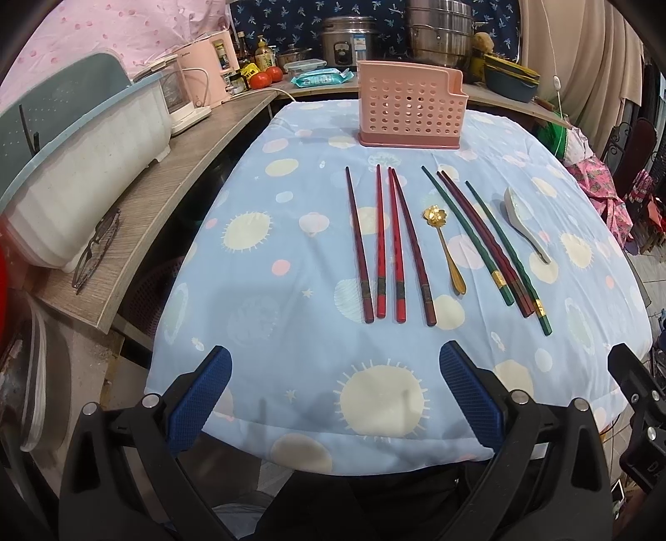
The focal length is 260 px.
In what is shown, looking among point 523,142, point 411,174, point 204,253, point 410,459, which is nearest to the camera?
point 410,459

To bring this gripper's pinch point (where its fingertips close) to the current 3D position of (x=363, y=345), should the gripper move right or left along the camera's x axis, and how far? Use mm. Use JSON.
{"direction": "right", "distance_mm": 24}

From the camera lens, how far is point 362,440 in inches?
6.15

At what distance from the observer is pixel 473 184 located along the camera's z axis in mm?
319

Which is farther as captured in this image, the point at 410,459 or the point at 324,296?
the point at 324,296

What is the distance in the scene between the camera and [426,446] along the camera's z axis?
0.15 metres

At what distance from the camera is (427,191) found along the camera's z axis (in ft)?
1.02

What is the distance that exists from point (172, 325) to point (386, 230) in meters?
0.25

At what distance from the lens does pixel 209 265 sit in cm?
26.9

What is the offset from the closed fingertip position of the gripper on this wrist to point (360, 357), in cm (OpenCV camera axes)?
(2.1, 3.5, 6.3)

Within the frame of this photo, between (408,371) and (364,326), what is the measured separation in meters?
0.05

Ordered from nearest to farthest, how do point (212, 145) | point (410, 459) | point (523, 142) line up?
1. point (410, 459)
2. point (212, 145)
3. point (523, 142)

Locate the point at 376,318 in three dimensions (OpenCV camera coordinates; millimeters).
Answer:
(37, 42, 216)

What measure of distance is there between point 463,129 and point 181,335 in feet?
2.02

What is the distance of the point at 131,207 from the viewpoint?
0.30 metres

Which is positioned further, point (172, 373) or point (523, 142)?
point (523, 142)

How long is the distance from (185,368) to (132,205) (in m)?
0.28

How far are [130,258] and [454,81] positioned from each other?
1.830ft

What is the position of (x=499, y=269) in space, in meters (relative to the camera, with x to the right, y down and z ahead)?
(0.178, 0.000, 0.233)

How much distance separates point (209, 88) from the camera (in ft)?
1.79

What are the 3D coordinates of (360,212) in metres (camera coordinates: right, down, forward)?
(0.032, -0.067, 0.295)

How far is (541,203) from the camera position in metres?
0.29

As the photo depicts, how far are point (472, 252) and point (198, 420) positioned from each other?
10.85 inches

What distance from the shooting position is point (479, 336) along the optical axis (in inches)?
7.59

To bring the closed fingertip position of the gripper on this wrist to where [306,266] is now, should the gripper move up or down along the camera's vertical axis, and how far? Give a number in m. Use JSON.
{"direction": "up", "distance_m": 0.038}

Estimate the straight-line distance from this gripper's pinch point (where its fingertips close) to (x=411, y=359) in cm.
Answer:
9.2

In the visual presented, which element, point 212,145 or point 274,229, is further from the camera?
point 212,145
